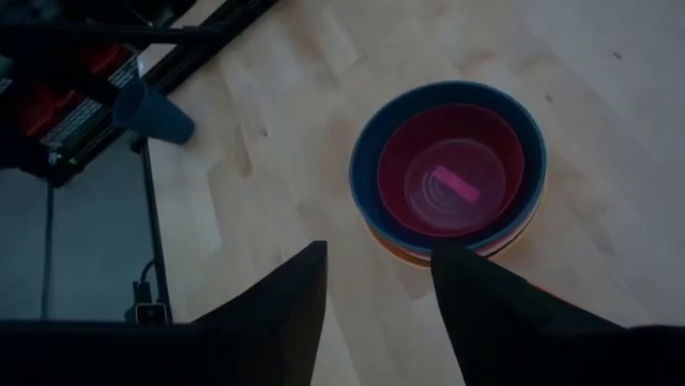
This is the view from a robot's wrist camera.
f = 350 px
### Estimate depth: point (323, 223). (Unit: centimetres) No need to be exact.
44 cm.

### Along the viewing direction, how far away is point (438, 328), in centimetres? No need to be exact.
34 cm.

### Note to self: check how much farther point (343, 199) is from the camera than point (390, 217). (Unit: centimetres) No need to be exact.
13 cm.

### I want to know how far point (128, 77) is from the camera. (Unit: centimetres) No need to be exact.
69 cm.

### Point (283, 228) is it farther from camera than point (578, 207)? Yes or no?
Yes.

